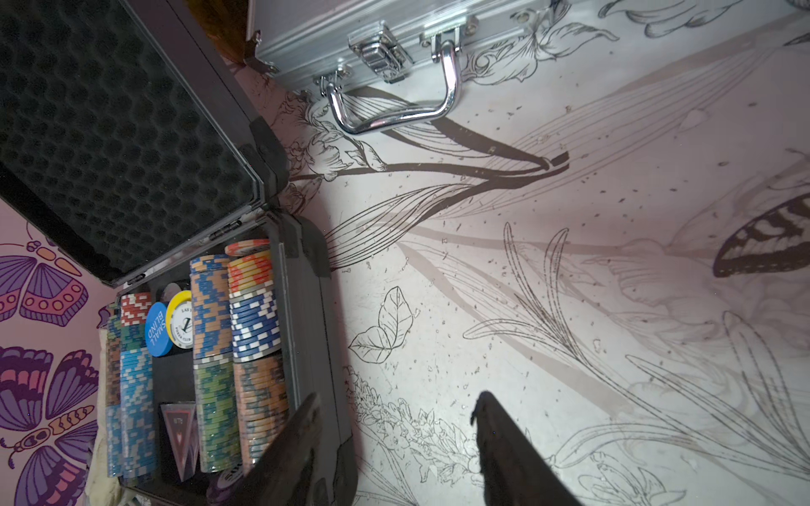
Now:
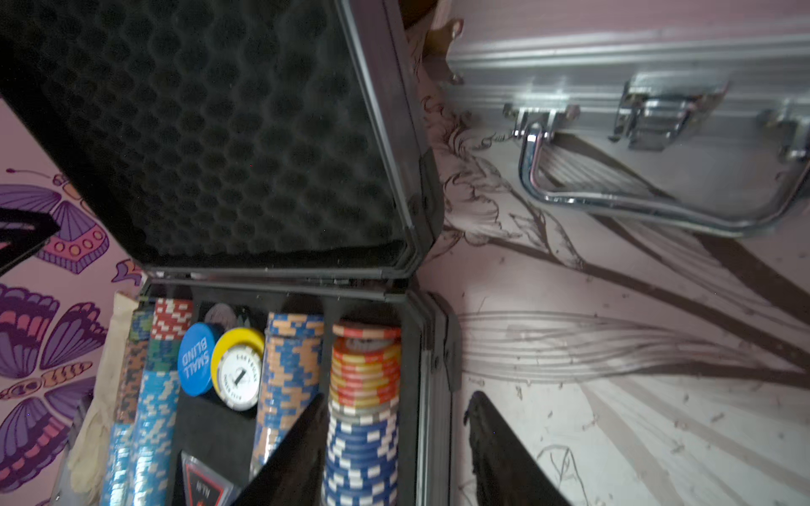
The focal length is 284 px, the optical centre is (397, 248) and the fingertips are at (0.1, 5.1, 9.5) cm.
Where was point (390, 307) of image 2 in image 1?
[261, 228]
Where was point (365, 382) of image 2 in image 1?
[244, 273]
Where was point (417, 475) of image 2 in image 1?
[286, 321]
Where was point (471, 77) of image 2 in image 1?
[280, 64]
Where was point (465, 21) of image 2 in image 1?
[261, 30]
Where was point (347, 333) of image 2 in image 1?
[230, 249]
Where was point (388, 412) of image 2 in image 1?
[264, 289]
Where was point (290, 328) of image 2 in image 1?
[202, 265]
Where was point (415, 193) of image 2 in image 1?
[247, 144]
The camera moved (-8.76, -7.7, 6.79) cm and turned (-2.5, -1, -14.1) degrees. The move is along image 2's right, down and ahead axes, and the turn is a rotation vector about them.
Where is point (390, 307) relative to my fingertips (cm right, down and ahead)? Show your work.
In image 1: (261, 228)
Lens distortion: small
Without the rotation = (261, 228) rotated by (2.5, 1, 14.1) degrees = (277, 184)
Disparity in y = 184 - 307 = -123 px
Pixels from centre = 184 - 248 = -64 px
Depth = (focal length · move down - pixels from centre · move ahead) / disparity = (284 · (-7.7) - (-64) · 6.79) / (-123) = (-2186.8 - (-434.56)) / (-123) = -1752.24 / (-123) = 14.2 cm
Right of the camera ≈ -0.4 cm
Down from the camera ≈ 2.8 cm
Offset = (right, down, depth) - fingertips = (-0.4, 2.8, 14.2) - (0.1, 5.1, 9.5) = (-0.5, -2.3, 4.7) cm
Between the fingers? no
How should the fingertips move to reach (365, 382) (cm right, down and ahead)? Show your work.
In image 1: (244, 273)
Lens distortion: small
Without the rotation = (244, 273) rotated by (2.5, 1, 14.1) degrees = (250, 223)
Disparity in y = 223 - 382 = -159 px
Pixels from centre = 223 - 248 = -25 px
Depth = (focal length · move down - pixels from centre · move ahead) / disparity = (284 · (-7.7) - (-25) · 6.79) / (-159) = (-2186.8 - (-169.75)) / (-159) = -2017.05 / (-159) = 12.7 cm
Right of the camera ≈ -1.4 cm
Down from the camera ≈ 5.6 cm
Offset = (right, down, depth) - fingertips = (-1.4, 5.6, 12.7) - (0.1, 5.1, 9.5) = (-1.5, 0.5, 3.2) cm
Between the fingers? no
